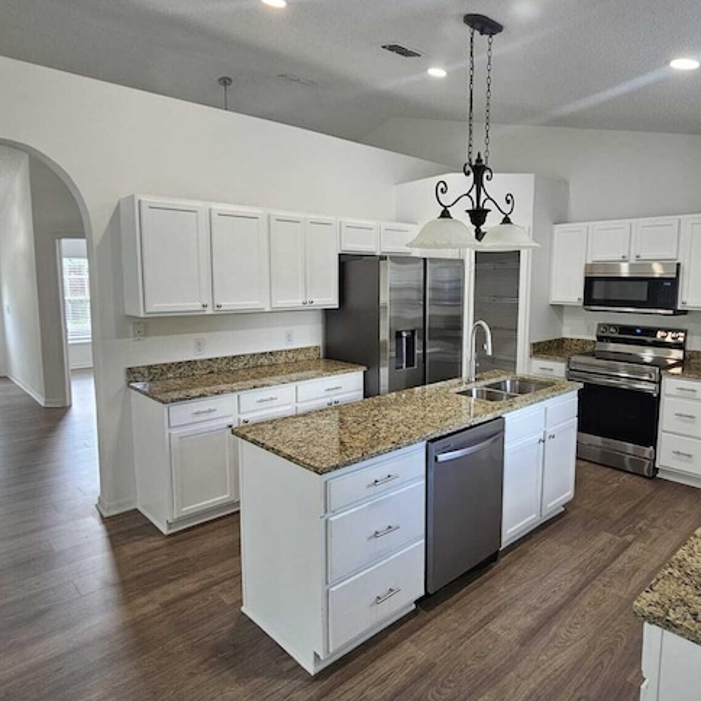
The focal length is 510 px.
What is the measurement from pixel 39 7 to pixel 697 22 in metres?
4.05

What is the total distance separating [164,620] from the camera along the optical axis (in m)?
2.65

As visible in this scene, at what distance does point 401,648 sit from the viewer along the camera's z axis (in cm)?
237

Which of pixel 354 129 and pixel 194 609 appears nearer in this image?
pixel 194 609

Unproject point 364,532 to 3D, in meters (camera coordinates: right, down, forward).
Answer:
(0.07, 0.77, 2.23)

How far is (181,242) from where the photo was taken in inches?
140

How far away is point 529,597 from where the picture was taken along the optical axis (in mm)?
2686

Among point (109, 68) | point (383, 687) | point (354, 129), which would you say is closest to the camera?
point (383, 687)

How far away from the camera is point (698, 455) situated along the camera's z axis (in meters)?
3.87

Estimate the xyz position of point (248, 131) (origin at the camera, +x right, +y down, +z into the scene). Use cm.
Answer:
(-81, -178, 417)

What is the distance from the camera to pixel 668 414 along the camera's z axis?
158 inches

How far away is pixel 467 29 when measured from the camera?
266cm

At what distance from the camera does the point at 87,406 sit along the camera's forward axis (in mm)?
7035

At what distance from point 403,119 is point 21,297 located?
5.80 m

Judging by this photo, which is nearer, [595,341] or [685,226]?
[685,226]

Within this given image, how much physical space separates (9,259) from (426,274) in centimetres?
687

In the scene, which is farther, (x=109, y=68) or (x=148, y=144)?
(x=109, y=68)

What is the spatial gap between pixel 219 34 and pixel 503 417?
117 inches

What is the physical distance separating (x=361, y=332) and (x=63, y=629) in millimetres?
2705

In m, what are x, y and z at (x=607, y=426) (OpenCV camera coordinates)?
(2.26, 0.66, 4.36)

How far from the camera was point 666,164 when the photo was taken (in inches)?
171

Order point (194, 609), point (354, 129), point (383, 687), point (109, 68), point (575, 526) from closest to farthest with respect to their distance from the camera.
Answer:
point (383, 687), point (194, 609), point (575, 526), point (109, 68), point (354, 129)

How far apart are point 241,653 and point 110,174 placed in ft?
9.95
